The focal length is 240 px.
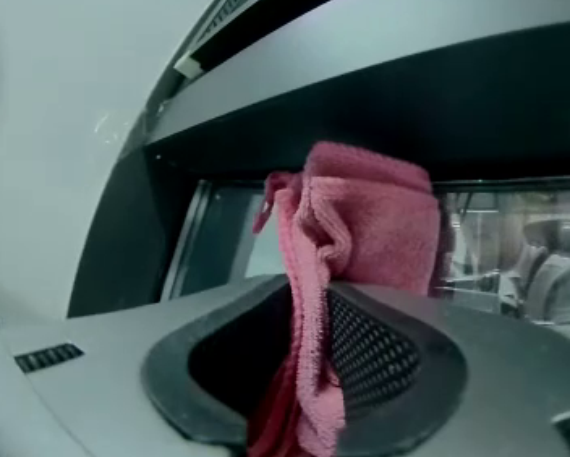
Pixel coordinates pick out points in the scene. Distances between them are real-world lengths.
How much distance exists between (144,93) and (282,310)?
0.277 meters

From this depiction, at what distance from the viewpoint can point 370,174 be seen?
0.100 metres

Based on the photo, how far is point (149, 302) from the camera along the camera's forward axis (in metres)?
0.280

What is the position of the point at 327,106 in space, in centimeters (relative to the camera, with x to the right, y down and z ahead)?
(1.6, -4.5, 8.2)

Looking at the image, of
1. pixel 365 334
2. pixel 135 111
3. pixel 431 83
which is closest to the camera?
pixel 431 83

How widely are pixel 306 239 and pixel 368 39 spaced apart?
82 mm

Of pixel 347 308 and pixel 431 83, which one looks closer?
pixel 431 83

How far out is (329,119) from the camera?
8.9 cm

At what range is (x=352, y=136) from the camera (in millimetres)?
97

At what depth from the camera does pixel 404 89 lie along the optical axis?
0.200 feet

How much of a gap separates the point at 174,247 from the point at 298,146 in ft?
0.746

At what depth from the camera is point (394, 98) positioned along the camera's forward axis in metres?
0.066

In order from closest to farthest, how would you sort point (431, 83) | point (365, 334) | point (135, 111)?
point (431, 83) < point (365, 334) < point (135, 111)

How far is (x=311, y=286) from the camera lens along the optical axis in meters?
0.109

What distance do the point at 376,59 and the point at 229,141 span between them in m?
0.112

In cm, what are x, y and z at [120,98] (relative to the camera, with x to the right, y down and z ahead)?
(-19.0, -13.2, 22.4)

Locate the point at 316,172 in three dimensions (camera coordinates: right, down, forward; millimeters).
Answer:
(13, -23, 101)

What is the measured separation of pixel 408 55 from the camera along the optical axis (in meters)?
0.048

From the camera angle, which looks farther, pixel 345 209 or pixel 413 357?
pixel 345 209

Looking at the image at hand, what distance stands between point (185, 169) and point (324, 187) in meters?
0.219

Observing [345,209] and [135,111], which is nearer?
[345,209]

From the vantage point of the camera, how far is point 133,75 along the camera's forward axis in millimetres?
225

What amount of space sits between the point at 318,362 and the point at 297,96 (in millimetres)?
116
